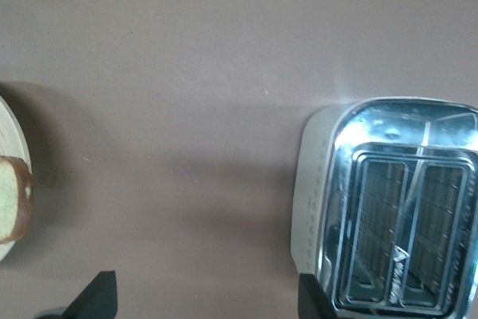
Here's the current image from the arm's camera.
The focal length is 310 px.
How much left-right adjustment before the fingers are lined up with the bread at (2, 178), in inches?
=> 12 inches left
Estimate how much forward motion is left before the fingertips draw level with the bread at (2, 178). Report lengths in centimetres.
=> 28 centimetres
